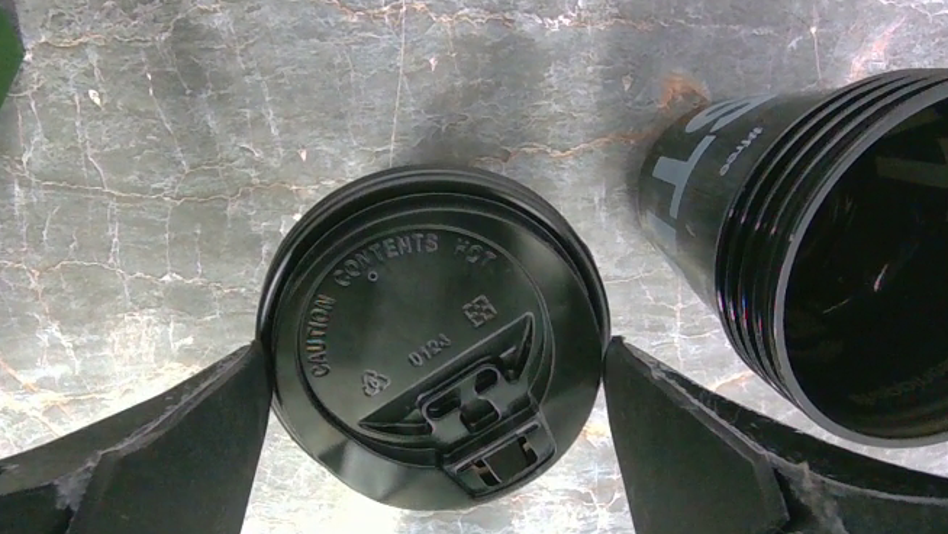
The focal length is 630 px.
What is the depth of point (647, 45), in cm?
22.9
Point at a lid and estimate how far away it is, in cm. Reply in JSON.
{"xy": [435, 306], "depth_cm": 14.1}
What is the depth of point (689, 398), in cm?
10.6
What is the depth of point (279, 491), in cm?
28.0
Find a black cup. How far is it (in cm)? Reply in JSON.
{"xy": [850, 208], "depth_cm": 21.3}
